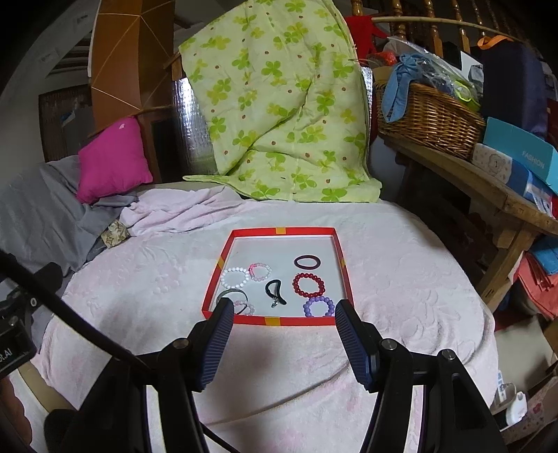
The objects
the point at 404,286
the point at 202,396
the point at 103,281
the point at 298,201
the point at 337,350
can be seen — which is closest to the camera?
the point at 202,396

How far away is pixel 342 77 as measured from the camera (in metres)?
0.719

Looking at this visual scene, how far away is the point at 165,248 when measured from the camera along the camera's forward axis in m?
0.556

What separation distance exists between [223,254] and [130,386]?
445 millimetres

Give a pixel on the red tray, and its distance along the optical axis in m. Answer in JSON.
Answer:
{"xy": [275, 230], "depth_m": 0.551}

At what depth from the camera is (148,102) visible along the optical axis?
0.714 meters

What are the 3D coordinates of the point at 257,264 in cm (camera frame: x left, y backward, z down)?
(5.6, -47.4, 4.1)

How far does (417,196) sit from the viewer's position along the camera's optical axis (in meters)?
1.026

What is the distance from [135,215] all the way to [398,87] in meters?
1.020

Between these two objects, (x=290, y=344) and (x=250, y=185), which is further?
(x=250, y=185)

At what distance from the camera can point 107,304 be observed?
1.244 feet

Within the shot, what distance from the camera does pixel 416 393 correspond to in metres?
0.227

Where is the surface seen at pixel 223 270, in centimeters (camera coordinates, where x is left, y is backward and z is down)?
(13.2, -46.4, 5.5)

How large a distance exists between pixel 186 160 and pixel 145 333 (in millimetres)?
1001

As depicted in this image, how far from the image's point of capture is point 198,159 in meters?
1.038

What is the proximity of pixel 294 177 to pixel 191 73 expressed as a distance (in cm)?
75.1

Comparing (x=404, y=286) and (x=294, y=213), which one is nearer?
(x=404, y=286)

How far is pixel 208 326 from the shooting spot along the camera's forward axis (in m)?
0.088

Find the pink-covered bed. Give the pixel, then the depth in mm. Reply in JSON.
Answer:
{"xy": [401, 271], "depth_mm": 446}
